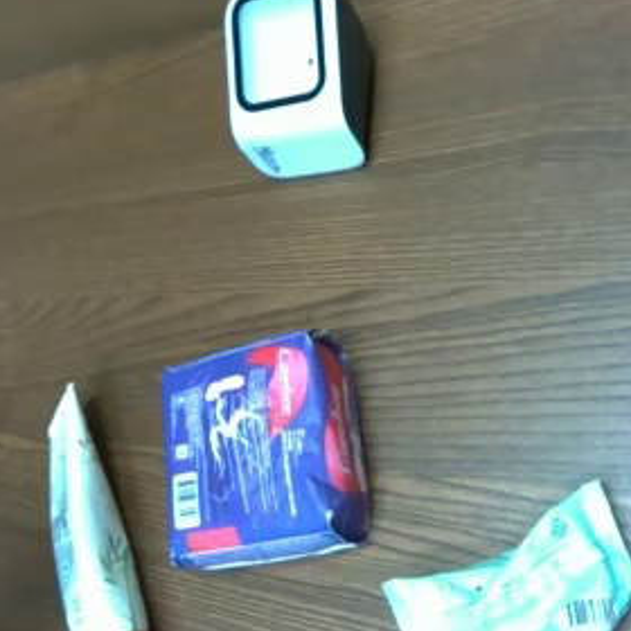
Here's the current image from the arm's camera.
[request] If the photo were rotated 90 degrees counterclockwise, would the purple pack appear above or below the green packet at x=503, y=618? Return JSON.
[reply] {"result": "below"}
[request] To drag a cursor across this photo from the white barcode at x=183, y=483 to the green packet at x=503, y=618, which way would you move the mouse, right or left? Return JSON.
[reply] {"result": "right"}
[request] If a bug swapped left and right in a detector, which object would it wrongly call the right one, the purple pack or the white tube? Return JSON.
[reply] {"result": "the white tube"}
[request] Would turning the camera to the left make the white tube drift toward the edge of the frame? Return JSON.
[reply] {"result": "no"}
[request] Would someone who claims the white barcode lies right of the image centre be mistaken? Return JSON.
[reply] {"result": "yes"}
